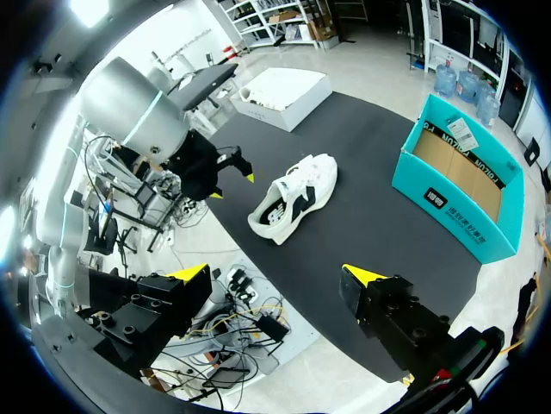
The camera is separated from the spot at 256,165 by 63.9 centimetres.
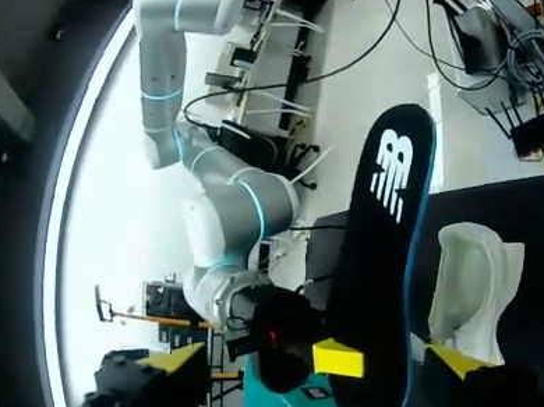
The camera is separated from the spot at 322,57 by 330.3 centimetres.
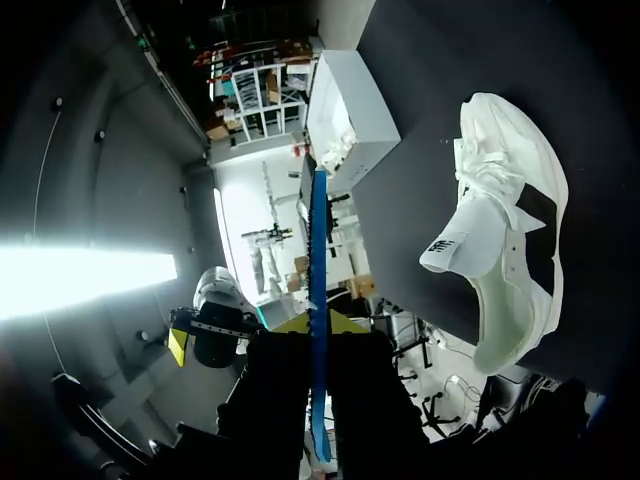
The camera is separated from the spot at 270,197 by 394.6 centimetres.
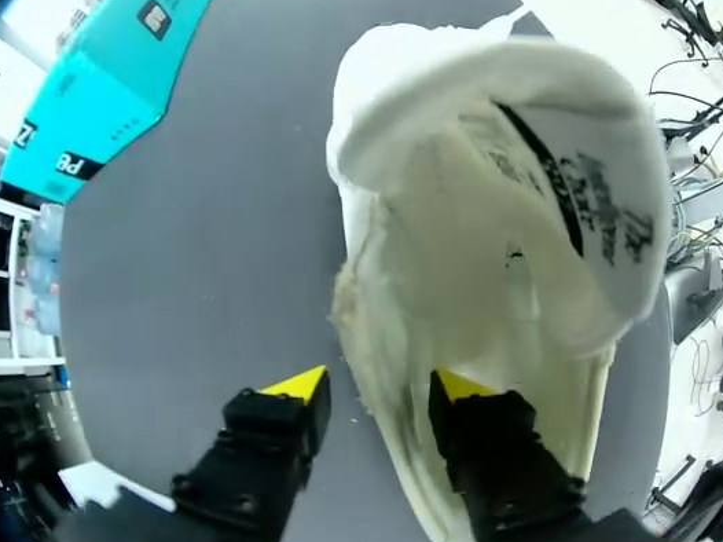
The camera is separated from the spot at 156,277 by 20.3 centimetres.
